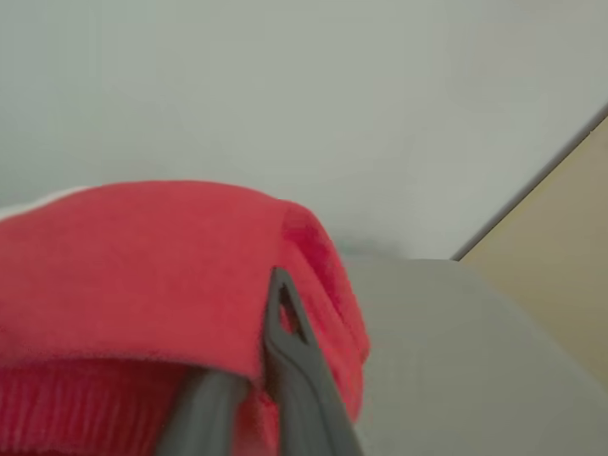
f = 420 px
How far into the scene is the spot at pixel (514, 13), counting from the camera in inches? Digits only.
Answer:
20.0
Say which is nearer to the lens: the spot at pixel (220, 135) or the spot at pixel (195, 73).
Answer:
spot at pixel (195, 73)
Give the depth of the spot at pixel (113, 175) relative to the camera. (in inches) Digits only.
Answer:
15.5
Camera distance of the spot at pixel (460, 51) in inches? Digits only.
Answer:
20.4
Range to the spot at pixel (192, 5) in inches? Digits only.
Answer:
12.8
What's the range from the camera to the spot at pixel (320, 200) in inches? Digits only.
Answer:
23.4
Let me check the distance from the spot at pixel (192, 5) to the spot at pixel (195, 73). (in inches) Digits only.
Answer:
2.2
